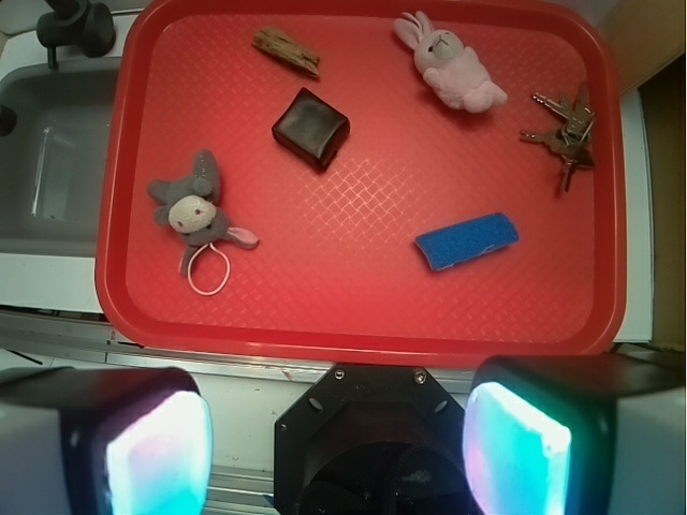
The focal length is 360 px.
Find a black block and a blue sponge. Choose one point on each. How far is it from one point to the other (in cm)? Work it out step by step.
Black block: pixel (309, 128), depth: about 26.8 cm
Blue sponge: pixel (467, 241), depth: about 26.6 cm
Difference in the image plane: about 14.8 cm
Depth difference = 26.8 - 26.6 = 0.2 cm
Straight-line distance = sqrt(difference in the image plane^2 + depth difference^2) = sqrt(14.8^2 + 0.2^2) = 14.8 cm
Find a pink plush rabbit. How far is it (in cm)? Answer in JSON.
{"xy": [451, 67], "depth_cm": 25.9}
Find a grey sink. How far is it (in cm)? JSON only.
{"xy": [48, 173], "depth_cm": 29.9}
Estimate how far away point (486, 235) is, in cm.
26.5
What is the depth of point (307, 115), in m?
0.268
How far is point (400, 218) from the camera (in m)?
0.283
